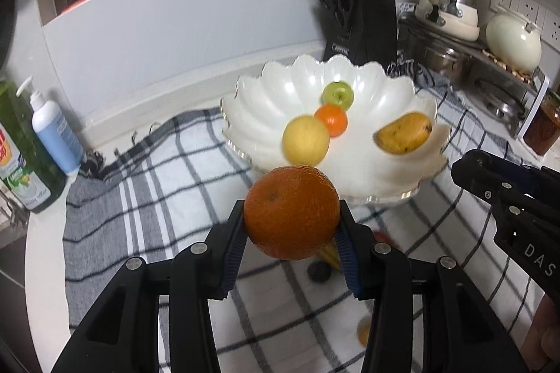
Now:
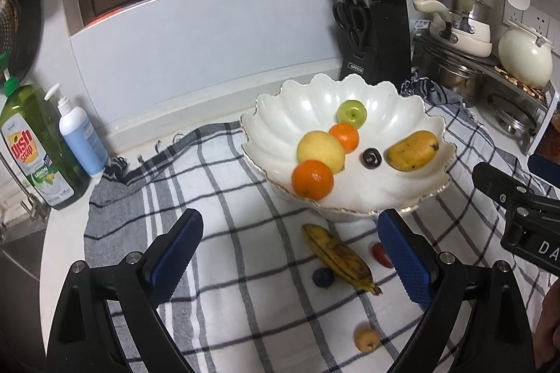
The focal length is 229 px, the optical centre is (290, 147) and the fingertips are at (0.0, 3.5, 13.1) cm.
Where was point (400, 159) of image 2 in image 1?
[392, 142]
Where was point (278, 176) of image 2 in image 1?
[262, 162]
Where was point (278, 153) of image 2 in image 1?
[261, 138]
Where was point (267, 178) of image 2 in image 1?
[251, 165]
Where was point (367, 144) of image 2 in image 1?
[356, 126]
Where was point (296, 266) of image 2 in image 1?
[289, 261]
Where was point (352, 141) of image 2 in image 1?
[340, 123]
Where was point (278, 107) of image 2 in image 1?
[260, 89]
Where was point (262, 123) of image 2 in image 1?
[243, 107]
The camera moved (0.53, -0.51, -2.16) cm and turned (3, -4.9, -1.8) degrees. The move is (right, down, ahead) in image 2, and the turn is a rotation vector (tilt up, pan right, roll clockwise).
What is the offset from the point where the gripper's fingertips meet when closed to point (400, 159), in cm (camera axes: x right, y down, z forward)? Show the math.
Same point in image 1: (392, 142)
Lens distortion: too large to triangulate
Depth by eye: about 27.6 cm
Right of the camera: about 14.6 cm
Down from the camera: about 1.6 cm
From the fingertips = (right, down, depth) - fingertips = (14.6, 1.6, 27.6) - (0.0, 3.5, 13.1) = (14.6, -1.9, 14.5) cm
Between the fingers? no
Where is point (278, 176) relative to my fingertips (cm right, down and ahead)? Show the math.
Same point in image 1: (262, 162)
Lens distortion: small
Corrected for the turn = (262, 162) rotated by (-3, 4.9, 1.8) degrees = (281, 173)
Disparity in x = 281 - 278 = 3 px, too small to triangulate
Depth by eye: about 27.0 cm
Right of the camera = (x - centre x) * depth / focal length = (278 - 290) * 27.0 / 229 = -1.4 cm
Down from the camera = (y - centre y) * depth / focal length = (176 - 147) * 27.0 / 229 = 3.4 cm
From the fingertips = (right, down, depth) - fingertips = (-1.4, 3.4, 27.0) - (0.0, 3.5, 13.1) = (-1.4, -0.1, 13.9) cm
Between the fingers? no
